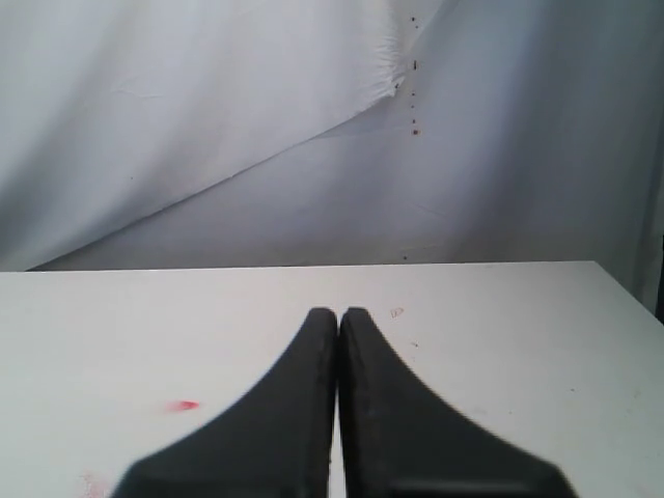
[request] Estimate the camera's range to the point at (162, 267). Use a full sentence.
[reply] Relative to the camera, the point at (162, 267) sits at a depth of 0.886 meters.
[request] Looking at this photo, what's the depth of the point at (160, 118)? Use a full sentence.
[reply] The point at (160, 118) appears at a camera distance of 0.780 meters.
[request] Checking: how far is the point at (160, 118) from the point at (45, 186)? Use a full sentence.
[reply] A string stretched from the point at (160, 118) to the point at (45, 186) would measure 0.212 meters.
[request] Need depth of the point at (190, 474) from the camera. Use a full sentence.
[reply] In camera coordinates, the point at (190, 474) has a depth of 0.053 meters.
[request] depth check: the point at (509, 274) vs the point at (523, 187), which is farther
Use a full sentence.
[reply] Of the pair the point at (509, 274) and the point at (523, 187), the one farther out is the point at (523, 187).
[request] Tell me the distance between the camera and the point at (45, 186). Use a full sentence.
[reply] The camera is separated from the point at (45, 186) by 0.802 meters.
[request] Estimate depth: the point at (589, 231). Use a full sentence.
[reply] The camera sees the point at (589, 231) at a depth of 0.896 meters.
[request] what's the real distance the point at (523, 187) to the point at (190, 474)
Use a full sentence.
[reply] The real-world distance between the point at (523, 187) and the point at (190, 474) is approximately 0.897 meters.
